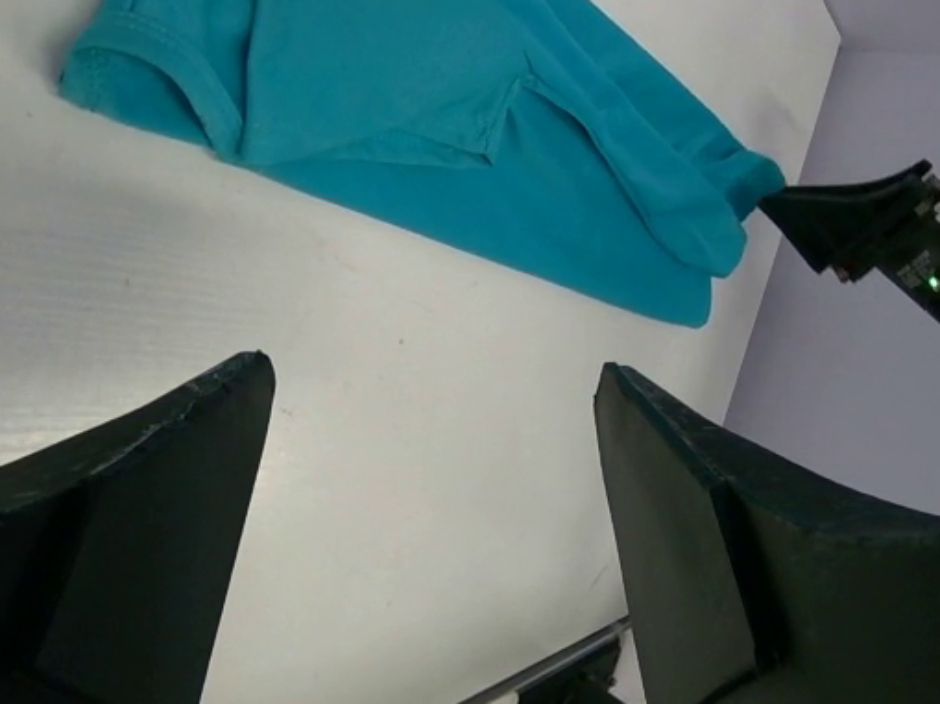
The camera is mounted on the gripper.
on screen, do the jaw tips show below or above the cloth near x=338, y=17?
Below.
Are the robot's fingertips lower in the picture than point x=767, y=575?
No.
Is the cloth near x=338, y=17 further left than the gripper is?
Yes.
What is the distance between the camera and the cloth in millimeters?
Around 281 mm.
